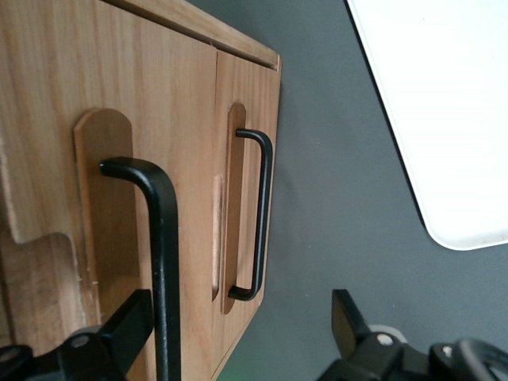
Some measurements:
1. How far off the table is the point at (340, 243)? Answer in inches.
Approx. 0.0 in.
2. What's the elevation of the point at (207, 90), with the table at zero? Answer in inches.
Approx. 7.2 in.
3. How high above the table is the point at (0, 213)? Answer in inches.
Approx. 12.6 in.
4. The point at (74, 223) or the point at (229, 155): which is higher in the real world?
The point at (74, 223).
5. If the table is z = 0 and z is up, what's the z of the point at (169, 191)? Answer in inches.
Approx. 10.7 in.
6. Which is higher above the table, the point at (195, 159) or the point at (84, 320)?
The point at (84, 320).
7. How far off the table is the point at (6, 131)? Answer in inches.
Approx. 12.5 in.
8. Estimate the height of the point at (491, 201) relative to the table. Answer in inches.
Approx. 0.0 in.
